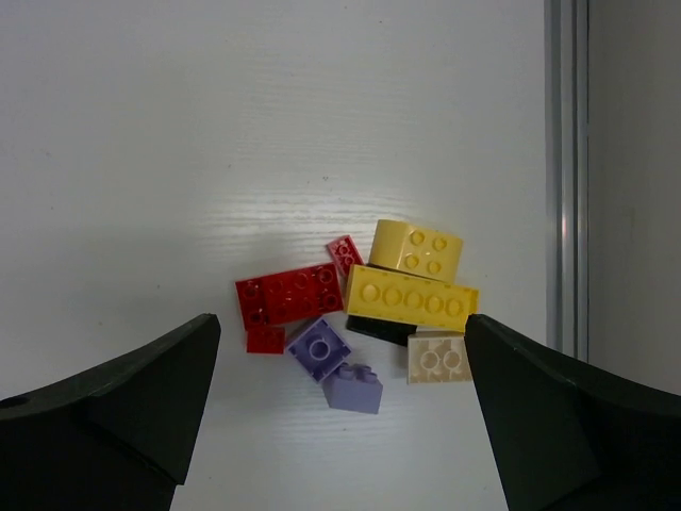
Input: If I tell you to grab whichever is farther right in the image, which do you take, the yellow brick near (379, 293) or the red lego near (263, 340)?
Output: The yellow brick.
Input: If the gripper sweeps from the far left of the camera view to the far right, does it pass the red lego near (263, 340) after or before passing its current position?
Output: Before.
